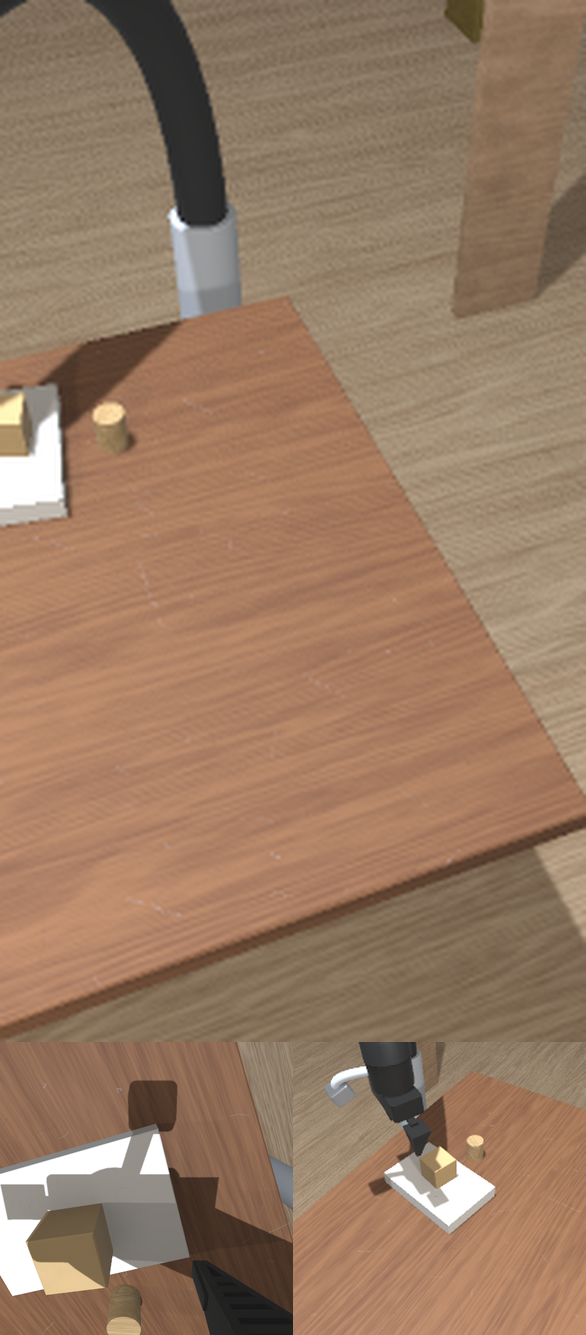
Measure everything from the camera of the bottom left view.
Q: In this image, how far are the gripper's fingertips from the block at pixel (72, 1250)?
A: 0.070 meters
